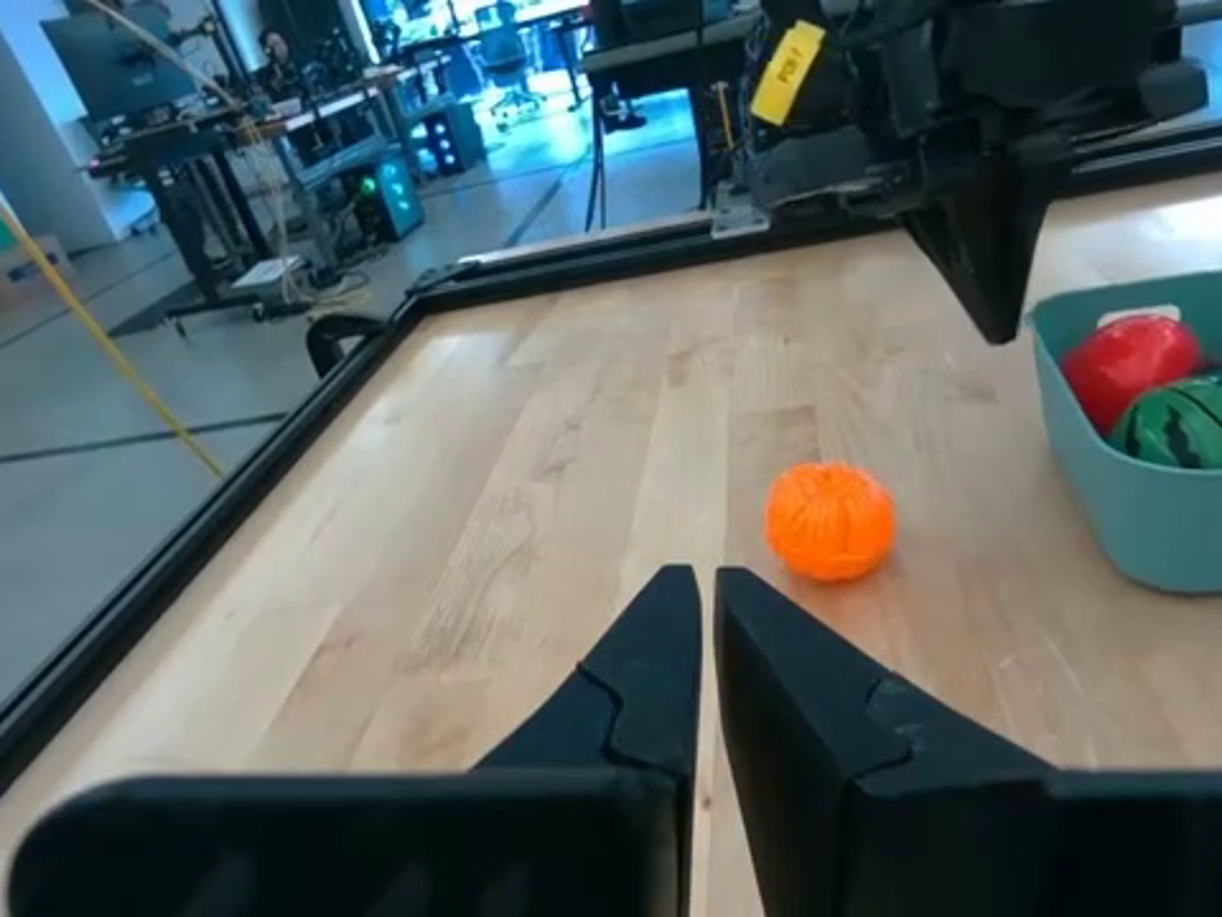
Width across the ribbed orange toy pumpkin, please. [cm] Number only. 5.0
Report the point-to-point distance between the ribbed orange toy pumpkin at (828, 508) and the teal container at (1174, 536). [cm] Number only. 11.6
